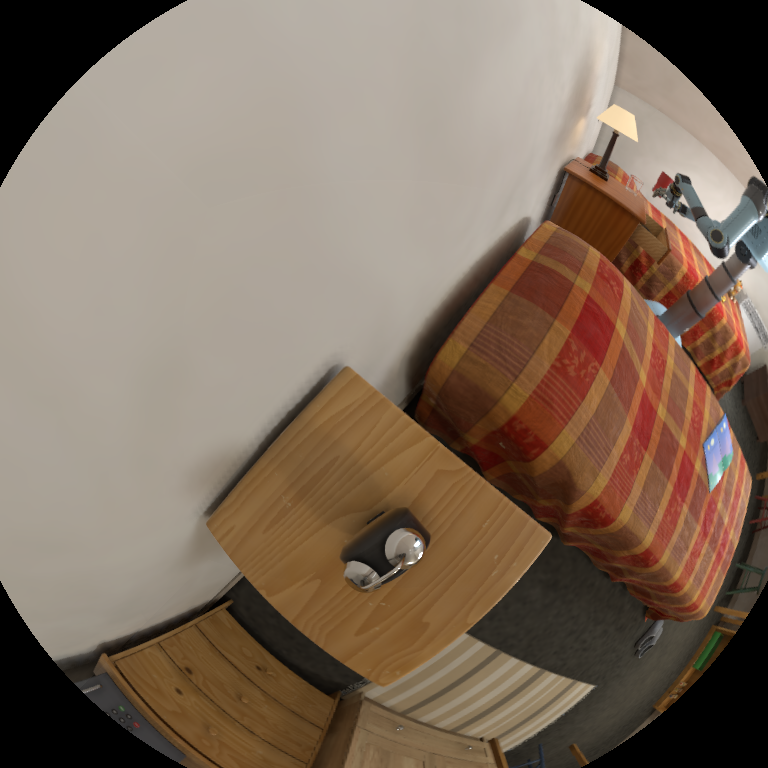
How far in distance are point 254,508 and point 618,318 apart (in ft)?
3.132

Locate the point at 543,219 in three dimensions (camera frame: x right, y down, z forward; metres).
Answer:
(0.871, -0.898, 1.032)

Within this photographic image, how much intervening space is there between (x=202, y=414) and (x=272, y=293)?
0.507 feet

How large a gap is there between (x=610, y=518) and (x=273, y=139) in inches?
36.89

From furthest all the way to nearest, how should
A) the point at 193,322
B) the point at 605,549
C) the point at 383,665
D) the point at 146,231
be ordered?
1. the point at 605,549
2. the point at 383,665
3. the point at 193,322
4. the point at 146,231

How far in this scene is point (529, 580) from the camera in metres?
0.791

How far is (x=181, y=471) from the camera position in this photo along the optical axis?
0.253 meters

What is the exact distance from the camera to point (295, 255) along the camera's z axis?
215 millimetres

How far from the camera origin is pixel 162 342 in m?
0.155

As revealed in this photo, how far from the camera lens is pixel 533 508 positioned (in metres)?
0.820

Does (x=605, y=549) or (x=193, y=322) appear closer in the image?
(x=193, y=322)

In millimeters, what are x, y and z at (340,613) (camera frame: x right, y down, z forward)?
(-65, 341, 276)

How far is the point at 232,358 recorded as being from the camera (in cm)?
23.4

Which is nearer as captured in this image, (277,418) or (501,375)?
(277,418)

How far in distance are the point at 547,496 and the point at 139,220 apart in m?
0.935

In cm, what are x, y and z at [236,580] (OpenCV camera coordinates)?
(-69.8, 93.0, 84.0)

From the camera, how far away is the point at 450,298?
2.185ft

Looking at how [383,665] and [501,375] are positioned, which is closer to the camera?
[383,665]

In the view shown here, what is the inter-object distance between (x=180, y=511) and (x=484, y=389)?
645mm

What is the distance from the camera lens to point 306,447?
36.6 cm

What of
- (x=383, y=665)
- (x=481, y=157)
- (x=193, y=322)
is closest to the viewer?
(x=193, y=322)

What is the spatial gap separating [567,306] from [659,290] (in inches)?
63.90

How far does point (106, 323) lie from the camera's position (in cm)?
10.2
